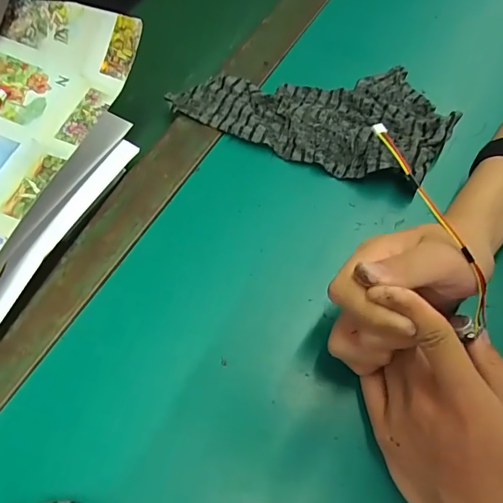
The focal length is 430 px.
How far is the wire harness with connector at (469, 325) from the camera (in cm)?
26.4
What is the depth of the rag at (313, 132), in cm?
40.1
